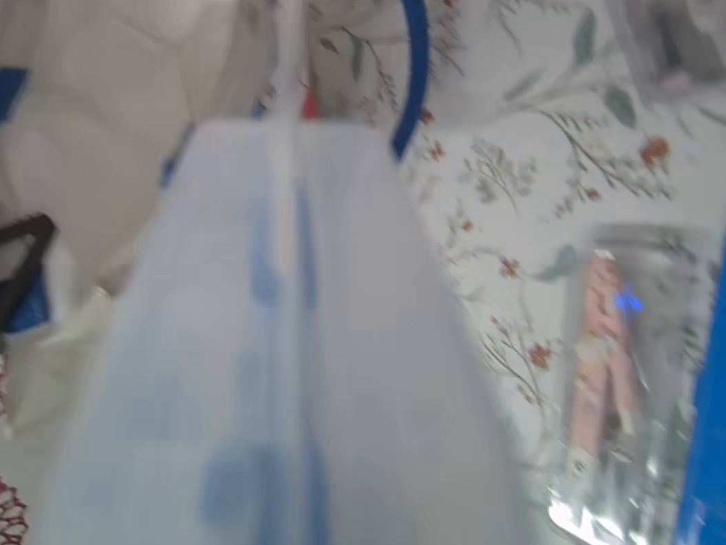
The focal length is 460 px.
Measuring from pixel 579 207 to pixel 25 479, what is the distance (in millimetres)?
776

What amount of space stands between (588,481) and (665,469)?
0.119 feet

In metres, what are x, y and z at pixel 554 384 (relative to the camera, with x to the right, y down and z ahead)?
(0.102, 0.057, 0.277)

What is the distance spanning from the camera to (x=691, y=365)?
23.4 cm

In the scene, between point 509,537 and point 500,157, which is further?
point 500,157

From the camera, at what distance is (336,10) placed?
1.375ft

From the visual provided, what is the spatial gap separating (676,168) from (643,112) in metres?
0.030

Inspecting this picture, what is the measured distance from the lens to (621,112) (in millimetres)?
252

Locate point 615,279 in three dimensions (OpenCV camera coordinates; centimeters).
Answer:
(12.1, 0.3, 25.5)

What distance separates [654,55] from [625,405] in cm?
15.5

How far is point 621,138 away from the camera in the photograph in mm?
252

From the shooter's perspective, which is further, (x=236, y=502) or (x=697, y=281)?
(x=697, y=281)

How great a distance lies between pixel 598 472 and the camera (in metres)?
0.261

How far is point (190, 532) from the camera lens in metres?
0.056

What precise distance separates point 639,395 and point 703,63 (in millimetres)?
141

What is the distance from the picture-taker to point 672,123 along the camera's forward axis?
23.7 cm

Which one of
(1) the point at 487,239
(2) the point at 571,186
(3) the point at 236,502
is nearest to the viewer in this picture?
(3) the point at 236,502

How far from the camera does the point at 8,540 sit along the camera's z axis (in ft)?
1.981

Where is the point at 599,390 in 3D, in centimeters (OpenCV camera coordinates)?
(11.7, 5.6, 26.0)

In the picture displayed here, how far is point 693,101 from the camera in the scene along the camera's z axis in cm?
23.1

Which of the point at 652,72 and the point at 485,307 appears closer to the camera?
the point at 652,72

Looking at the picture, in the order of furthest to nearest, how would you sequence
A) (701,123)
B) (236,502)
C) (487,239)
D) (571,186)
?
(487,239) → (571,186) → (701,123) → (236,502)

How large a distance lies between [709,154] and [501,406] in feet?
0.517
